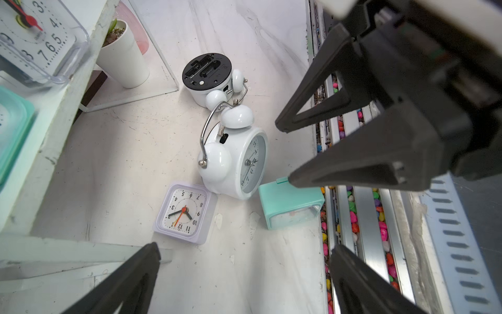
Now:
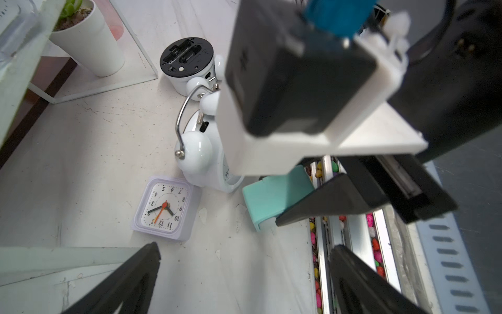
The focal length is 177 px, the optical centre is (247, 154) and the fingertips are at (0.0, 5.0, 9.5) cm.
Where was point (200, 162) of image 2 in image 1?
[220, 172]
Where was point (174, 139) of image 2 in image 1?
[196, 148]
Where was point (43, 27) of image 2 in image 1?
[92, 52]
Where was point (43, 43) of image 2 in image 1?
[92, 65]
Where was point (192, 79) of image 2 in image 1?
[211, 92]
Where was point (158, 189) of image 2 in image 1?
[178, 194]
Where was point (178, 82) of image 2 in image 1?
[198, 94]
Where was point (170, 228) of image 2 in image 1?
[188, 231]
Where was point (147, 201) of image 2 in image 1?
[168, 205]
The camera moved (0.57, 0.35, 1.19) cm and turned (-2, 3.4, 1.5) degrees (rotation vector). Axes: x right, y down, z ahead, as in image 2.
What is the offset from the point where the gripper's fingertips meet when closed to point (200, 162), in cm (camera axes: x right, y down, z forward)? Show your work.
Match in image 1: (220, 172)
Lens distortion: small
Corrected for the turn = (220, 172) rotated by (2, -3.4, -1.5) degrees = (210, 167)
Parallax in x = 210 - 200 = 10 px
Pixels from centre = 210 - 247 = -37 px
Depth = (focal length * move right - pixels from centre * move ahead) / parallax = (177 * 0.57 - (-37) * 1.19) / 10 = (100.89 - (-44.03)) / 10 = 144.92 / 10 = 14.5 cm
Right of the camera = (x - centre x) * depth / focal length = (200 - 247) * 14.5 / 177 = -3.9 cm
Down from the camera = (y - centre y) * depth / focal length = (162 - 154) * 14.5 / 177 = 0.7 cm
From the fingertips = (right, down, depth) - fingertips = (-3.9, 0.7, 14.5) - (0.0, 5.0, 9.5) = (-3.9, -4.3, 5.0) cm
Between the fingers? no
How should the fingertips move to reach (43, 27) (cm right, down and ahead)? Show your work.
Match in image 1: (92, 52)
Lens distortion: small
Corrected for the turn = (92, 52) rotated by (2, -3.4, -1.5) degrees = (66, 42)
Parallax in x = 66 - 43 = 23 px
Pixels from centre = 66 - 247 = -181 px
Depth = (focal length * move right - pixels from centre * move ahead) / parallax = (177 * 0.57 - (-181) * 1.19) / 23 = (100.89 - (-215.39)) / 23 = 316.28 / 23 = 13.8 cm
Right of the camera ≈ -16.0 cm
Down from the camera ≈ -9.4 cm
From the fingertips = (right, down, depth) - fingertips = (-16.0, -9.4, 13.8) - (0.0, 5.0, 9.5) = (-16.0, -14.4, 4.3) cm
Between the fingers? no
